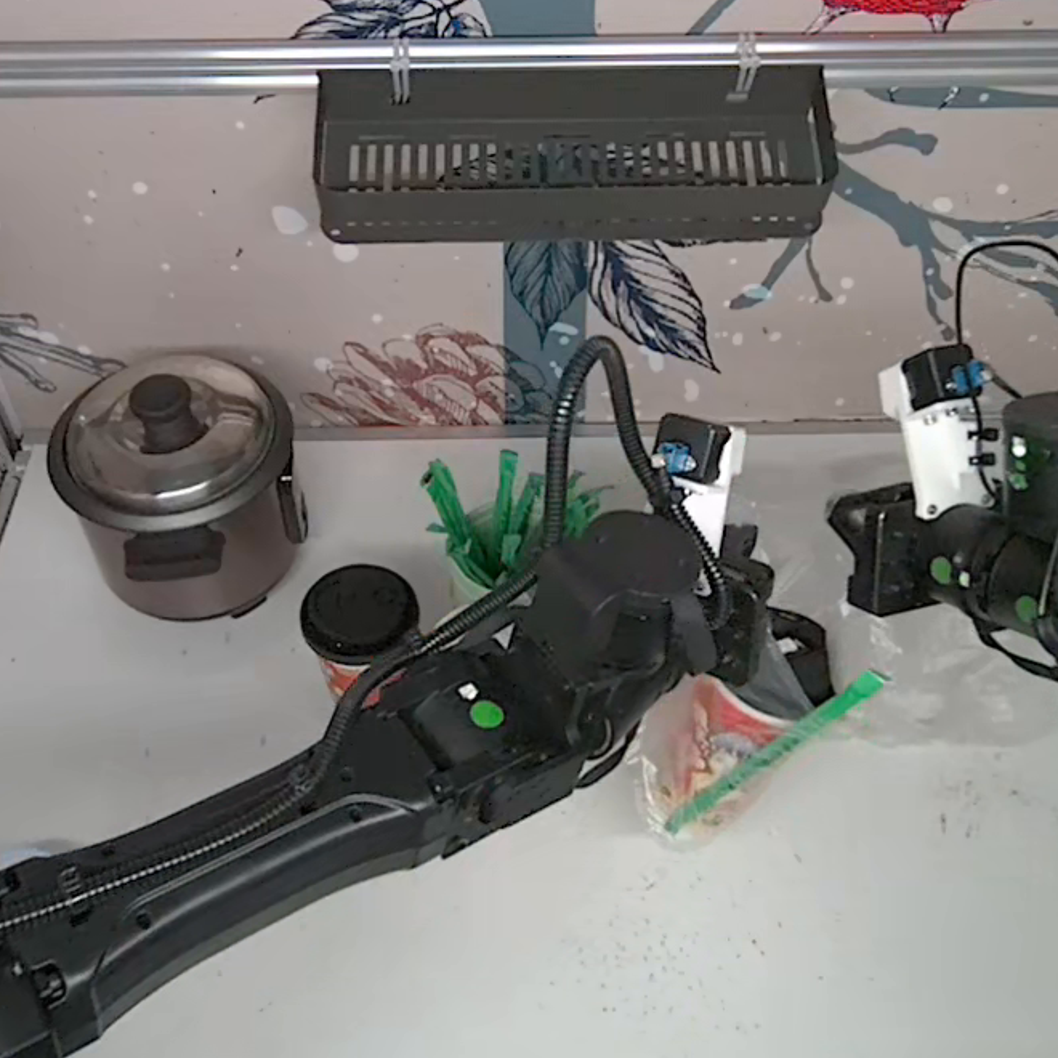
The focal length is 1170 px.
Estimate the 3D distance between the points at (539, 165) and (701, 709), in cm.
55.2
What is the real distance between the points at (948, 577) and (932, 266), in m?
0.609
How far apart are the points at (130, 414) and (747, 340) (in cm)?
62.2
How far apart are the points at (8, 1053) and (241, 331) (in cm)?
88.4
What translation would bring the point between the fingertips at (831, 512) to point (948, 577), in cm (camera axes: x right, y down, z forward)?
2.9, 3.7, -12.1
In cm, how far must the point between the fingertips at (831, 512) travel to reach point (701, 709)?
15.5
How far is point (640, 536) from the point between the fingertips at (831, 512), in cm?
25.8
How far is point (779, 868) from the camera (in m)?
0.924
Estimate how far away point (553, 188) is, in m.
1.072
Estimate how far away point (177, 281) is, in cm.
114.5
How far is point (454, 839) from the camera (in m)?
0.526
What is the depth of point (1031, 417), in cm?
55.8
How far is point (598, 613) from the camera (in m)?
0.505
